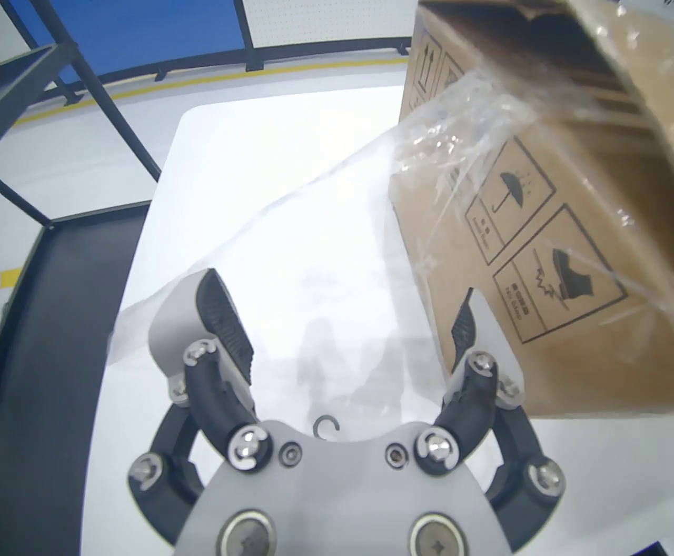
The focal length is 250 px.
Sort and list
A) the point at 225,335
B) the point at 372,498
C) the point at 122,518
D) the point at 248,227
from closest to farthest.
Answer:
the point at 372,498, the point at 225,335, the point at 122,518, the point at 248,227

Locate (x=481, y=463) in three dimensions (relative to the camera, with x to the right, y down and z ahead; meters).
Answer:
(0.093, 0.125, 0.162)

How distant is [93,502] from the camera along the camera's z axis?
0.151 m

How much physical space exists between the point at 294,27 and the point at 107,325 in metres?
2.256

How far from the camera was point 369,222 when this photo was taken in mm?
268

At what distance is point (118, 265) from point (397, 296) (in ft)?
1.925

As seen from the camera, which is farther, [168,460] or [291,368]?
[291,368]

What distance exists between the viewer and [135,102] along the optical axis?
153.9 cm

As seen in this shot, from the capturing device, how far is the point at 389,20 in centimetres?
172.8

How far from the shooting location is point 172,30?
4.928ft

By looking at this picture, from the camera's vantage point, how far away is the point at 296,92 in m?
1.659

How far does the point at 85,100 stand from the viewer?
158.0cm

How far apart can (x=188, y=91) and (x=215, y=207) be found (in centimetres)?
198.0

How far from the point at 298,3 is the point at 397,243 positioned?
227.2 cm

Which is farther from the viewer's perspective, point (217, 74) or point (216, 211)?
point (217, 74)

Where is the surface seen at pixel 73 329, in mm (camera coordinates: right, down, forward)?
(-485, 94, 421)

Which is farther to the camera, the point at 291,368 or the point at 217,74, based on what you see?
the point at 217,74

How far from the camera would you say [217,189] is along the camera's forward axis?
0.298 metres

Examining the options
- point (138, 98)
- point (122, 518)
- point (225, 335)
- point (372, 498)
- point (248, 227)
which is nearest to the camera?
point (372, 498)

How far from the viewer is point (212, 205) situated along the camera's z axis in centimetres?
28.4

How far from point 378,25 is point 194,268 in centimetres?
242.2

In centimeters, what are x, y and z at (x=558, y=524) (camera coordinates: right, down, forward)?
(13.8, 15.9, 13.9)

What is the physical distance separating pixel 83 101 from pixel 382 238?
2554 mm
